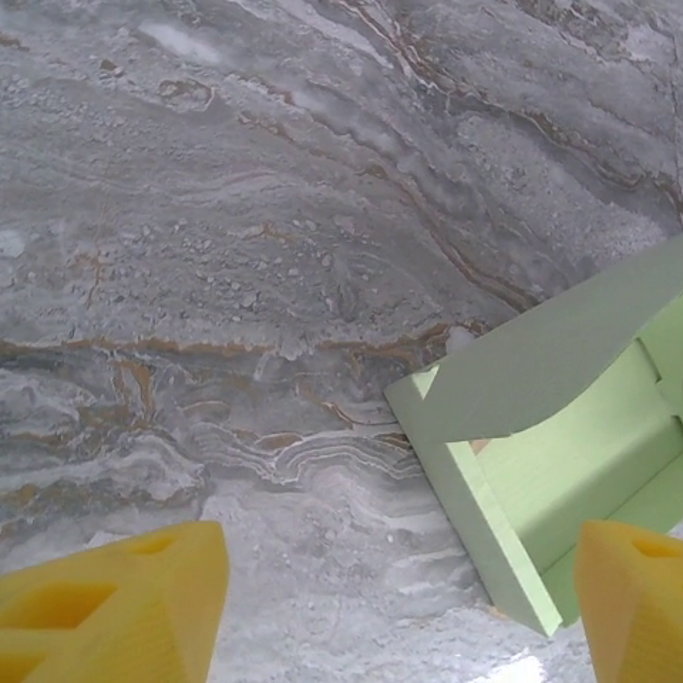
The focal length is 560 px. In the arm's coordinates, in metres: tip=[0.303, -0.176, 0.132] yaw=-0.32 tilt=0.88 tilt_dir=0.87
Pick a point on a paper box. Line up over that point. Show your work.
Paper box: at (571, 470)
Where the gripper would land: (262, 549)
Error right in the picture ≈ 0.139 m
Error up in the picture ≈ 0.035 m
Picture right, in the arm's axes = (cos(yaw), sin(yaw)) = (cos(-0.32), sin(-0.32)) = (0.949, -0.315)
Picture up, in the arm's axes = (-sin(yaw), cos(yaw)) = (0.315, 0.949)
Move = error right * picture right + error up * picture up = 0.139 * (0.949, -0.315) + 0.035 * (0.315, 0.949) = (0.143, -0.011) m
Goal = tip + move = (0.303, -0.176) + (0.143, -0.011) = (0.446, -0.187) m
Distance to move = sqrt(0.143^2 + (-0.011)^2) = 0.143 m
Lined up already (within 0.02 m)? 0.143 >= 0.02, so no
